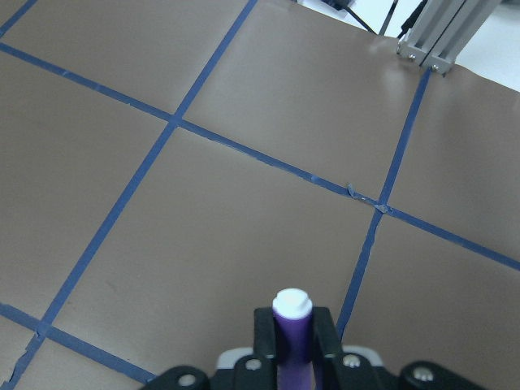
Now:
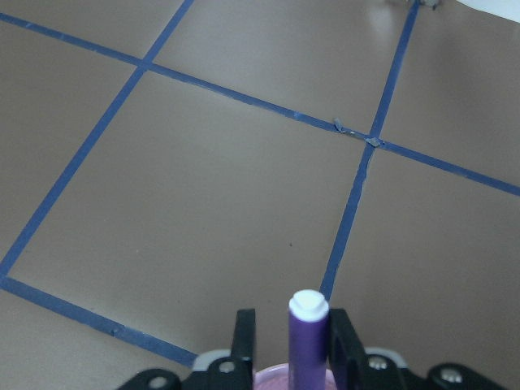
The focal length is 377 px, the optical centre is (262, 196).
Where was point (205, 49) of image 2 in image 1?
[232, 107]
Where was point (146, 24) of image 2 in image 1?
[177, 78]
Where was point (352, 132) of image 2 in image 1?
[363, 198]
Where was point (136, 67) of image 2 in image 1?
[167, 122]
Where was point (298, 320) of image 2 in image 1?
moved
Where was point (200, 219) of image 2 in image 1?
[224, 278]
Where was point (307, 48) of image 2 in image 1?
[325, 110]
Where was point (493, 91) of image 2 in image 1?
[492, 162]
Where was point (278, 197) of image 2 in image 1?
[294, 258]
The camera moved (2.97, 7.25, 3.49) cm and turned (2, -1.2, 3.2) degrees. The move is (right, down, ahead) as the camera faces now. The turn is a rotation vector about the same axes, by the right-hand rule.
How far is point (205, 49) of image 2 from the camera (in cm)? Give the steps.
In image 1: (232, 107)
Lens distortion: small
Without the rotation = (232, 107) rotated by (-2, 1.2, -3.2) degrees = (236, 122)
Shift in y = 122 - 49 = 73 px
Pixels from centre = 122 - 196 = -74 px
Depth = (focal length * move down - pixels from centre * move ahead) / shift = (377 * 7.25 - (-74) * 3.49) / 73 = (2733.25 - (-258.26)) / 73 = 2991.51 / 73 = 41.0 cm
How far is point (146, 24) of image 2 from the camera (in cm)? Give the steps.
In image 1: (177, 78)
Lens distortion: small
Without the rotation = (177, 78) rotated by (-2, 1.2, -3.2) degrees = (180, 97)
Shift in y = 97 - 24 = 73 px
Pixels from centre = 97 - 196 = -99 px
Depth = (focal length * move down - pixels from centre * move ahead) / shift = (377 * 7.25 - (-99) * 3.49) / 73 = (2733.25 - (-345.51)) / 73 = 3078.76 / 73 = 42.2 cm
